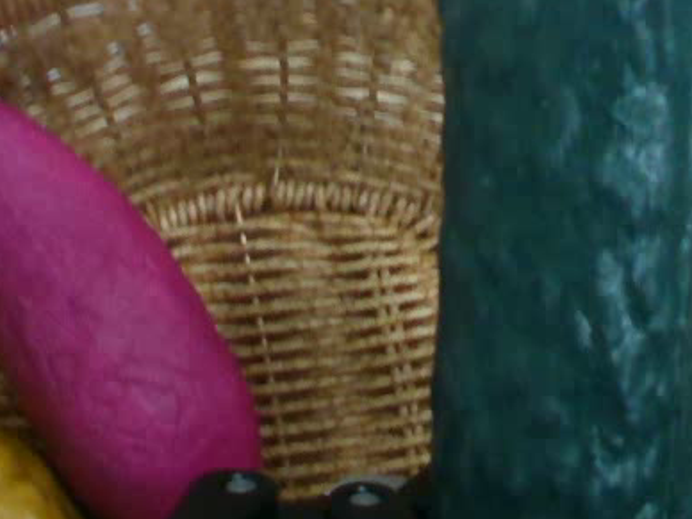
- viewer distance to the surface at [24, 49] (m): 0.240
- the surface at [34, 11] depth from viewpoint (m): 0.235
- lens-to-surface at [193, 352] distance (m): 0.230
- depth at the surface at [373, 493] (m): 0.139
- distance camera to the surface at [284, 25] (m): 0.252
